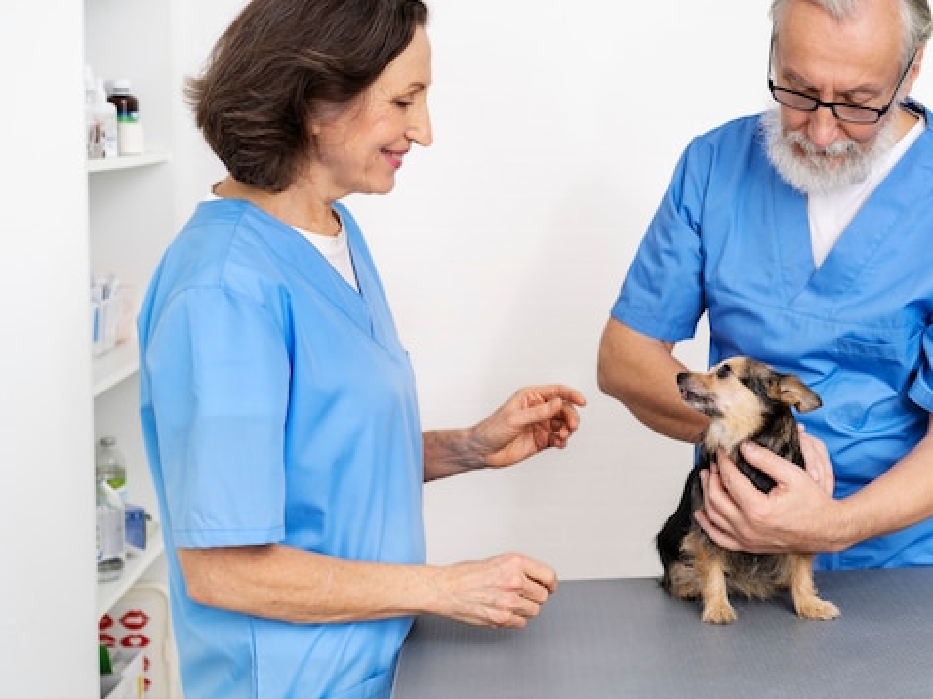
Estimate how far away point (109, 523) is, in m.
2.86
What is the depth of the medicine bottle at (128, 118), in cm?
297.1
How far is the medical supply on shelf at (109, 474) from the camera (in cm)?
311.1
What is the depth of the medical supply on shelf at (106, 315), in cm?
289.6
